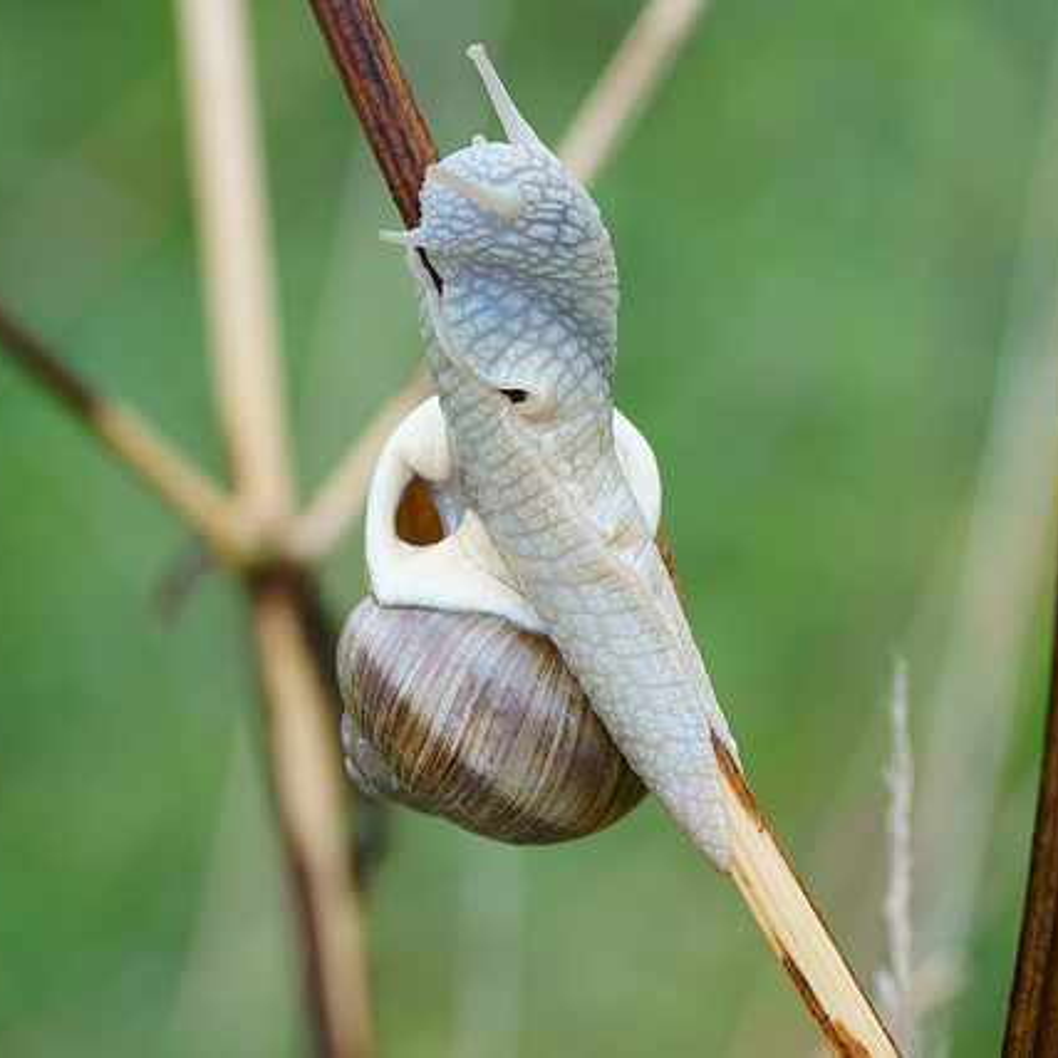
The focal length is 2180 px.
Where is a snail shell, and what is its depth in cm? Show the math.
Position in the image: (467, 662)
Edge pixels: (402, 424), (521, 841)
Apparent size = √((521 − 402)² + (841 − 424)²) = 434 px
Physical size ≈ 4.0 cm
Depth = focal length × physical size / apparent size = 2180 × 4.0 / 434 = 20.1 cm
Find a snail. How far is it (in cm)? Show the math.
Position in the image: (526, 521)
Edge pixels: (481, 53), (556, 833)
Apparent size = √((556 − 481)² + (833 − 53)²) = 784 px
Physical size ≈ 7.2 cm
Depth = focal length × physical size / apparent size = 2180 × 7.2 / 784 = 20.0 cm
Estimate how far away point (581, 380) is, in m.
0.199
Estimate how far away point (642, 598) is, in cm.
19.7
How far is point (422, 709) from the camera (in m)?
0.201
